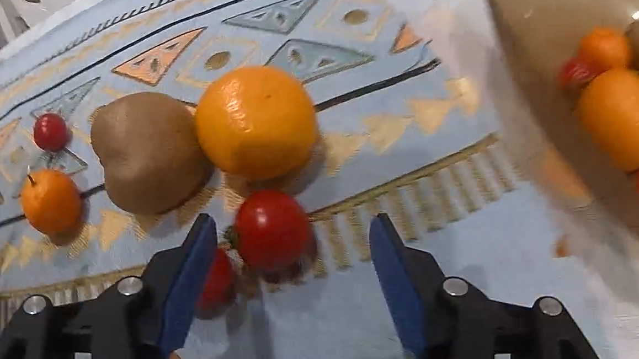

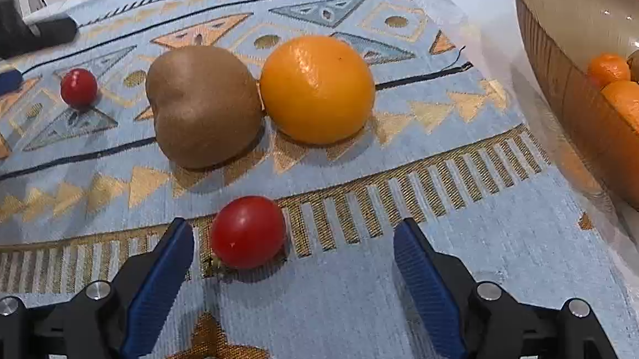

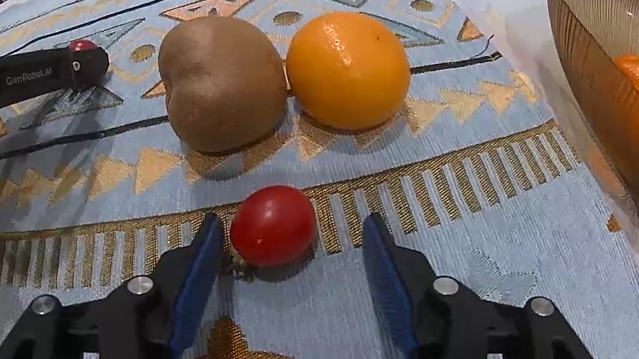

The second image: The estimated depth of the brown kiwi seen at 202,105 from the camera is 5.7 inches.
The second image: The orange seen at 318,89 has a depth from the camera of 5.9 inches.
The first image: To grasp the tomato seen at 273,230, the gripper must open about 1.2 inches.
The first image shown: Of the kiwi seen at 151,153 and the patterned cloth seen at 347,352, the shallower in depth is the patterned cloth.
